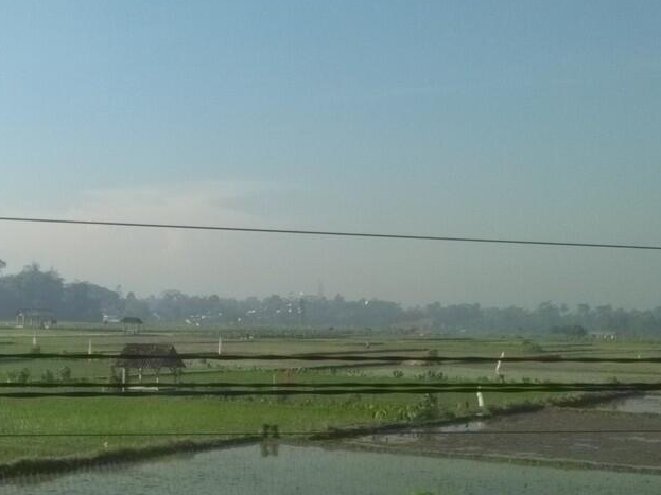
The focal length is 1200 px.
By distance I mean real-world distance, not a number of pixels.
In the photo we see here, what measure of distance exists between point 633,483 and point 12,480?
11.1m

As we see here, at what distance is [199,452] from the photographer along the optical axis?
25.4 m

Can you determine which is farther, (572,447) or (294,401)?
(294,401)

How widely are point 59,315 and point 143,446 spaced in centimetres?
1514

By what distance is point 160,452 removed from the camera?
24.8m

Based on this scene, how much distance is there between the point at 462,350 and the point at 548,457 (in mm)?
20889

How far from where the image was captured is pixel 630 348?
54976 mm

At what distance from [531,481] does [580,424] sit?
10601 mm

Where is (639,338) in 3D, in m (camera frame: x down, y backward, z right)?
(4.18, -55.86, 13.91)

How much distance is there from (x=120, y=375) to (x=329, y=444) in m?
10.2

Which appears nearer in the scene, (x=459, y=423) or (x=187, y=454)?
(x=187, y=454)

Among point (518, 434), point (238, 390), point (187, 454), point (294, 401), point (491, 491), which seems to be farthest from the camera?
point (294, 401)

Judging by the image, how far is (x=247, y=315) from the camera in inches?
1769

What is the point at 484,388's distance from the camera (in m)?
10.2

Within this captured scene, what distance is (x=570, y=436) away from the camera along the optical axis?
29.6m

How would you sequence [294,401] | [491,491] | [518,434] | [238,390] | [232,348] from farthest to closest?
[232,348]
[294,401]
[518,434]
[491,491]
[238,390]

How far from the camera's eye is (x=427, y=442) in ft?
88.9

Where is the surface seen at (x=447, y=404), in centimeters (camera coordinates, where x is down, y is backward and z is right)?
(478, -3669, 351)

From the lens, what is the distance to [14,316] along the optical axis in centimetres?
3704

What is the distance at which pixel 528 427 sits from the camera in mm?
31213

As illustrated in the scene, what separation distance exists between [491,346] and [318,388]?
45.7 metres

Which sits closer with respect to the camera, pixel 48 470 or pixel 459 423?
pixel 48 470

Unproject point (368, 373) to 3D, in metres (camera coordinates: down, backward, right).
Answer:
(4.40, -41.82, 1.31)
